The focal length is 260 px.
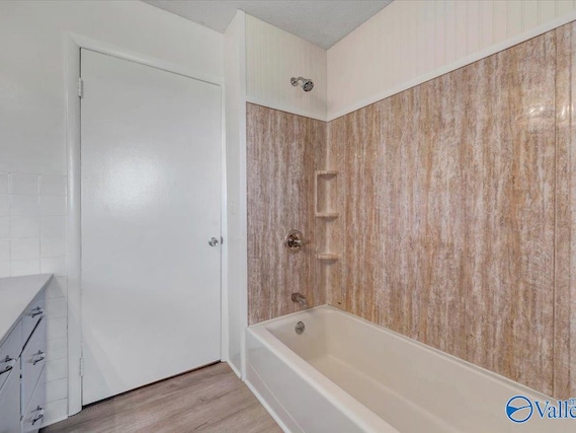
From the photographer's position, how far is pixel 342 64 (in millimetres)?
2056

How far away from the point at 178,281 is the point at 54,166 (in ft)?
3.27

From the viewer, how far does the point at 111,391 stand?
1.63 meters

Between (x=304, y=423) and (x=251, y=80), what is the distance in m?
2.07

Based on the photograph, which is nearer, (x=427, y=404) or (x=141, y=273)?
(x=427, y=404)

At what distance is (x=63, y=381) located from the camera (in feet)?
4.86

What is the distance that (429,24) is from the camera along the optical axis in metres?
1.49

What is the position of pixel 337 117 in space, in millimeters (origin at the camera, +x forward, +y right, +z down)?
(2089, 401, -803)

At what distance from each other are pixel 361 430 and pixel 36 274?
179 centimetres

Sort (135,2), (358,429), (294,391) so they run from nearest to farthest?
(358,429)
(294,391)
(135,2)

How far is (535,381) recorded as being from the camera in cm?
114

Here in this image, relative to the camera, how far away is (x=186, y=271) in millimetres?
1861

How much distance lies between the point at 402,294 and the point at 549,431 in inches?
30.6

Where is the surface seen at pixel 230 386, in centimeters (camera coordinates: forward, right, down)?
(175, -39, 116)

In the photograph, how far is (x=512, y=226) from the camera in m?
1.20

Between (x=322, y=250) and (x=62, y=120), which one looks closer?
(x=62, y=120)

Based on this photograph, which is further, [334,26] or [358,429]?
[334,26]

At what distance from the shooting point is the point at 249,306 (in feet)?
5.98

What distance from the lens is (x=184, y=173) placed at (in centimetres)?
184

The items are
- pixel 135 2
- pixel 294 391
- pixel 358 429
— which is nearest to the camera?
pixel 358 429

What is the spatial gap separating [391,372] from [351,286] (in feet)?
1.94

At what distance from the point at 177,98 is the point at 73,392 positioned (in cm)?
195

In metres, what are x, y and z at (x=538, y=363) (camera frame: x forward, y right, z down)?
(1.13, 1.09, 0.64)
